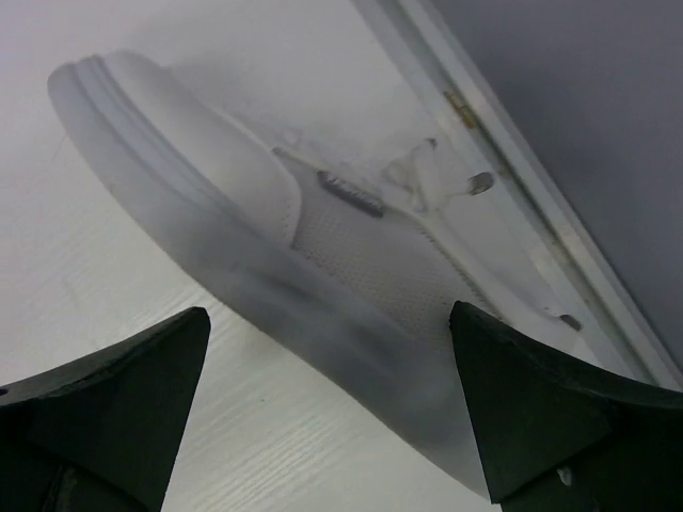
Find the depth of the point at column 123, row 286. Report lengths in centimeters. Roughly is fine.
21 cm.
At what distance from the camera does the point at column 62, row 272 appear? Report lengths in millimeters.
204 mm.
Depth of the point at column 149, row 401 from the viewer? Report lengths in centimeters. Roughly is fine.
10 cm.
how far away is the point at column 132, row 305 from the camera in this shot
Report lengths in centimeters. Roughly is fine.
21 cm.
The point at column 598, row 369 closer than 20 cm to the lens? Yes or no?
Yes.
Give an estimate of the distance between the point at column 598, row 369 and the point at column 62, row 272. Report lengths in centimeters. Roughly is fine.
22 cm.
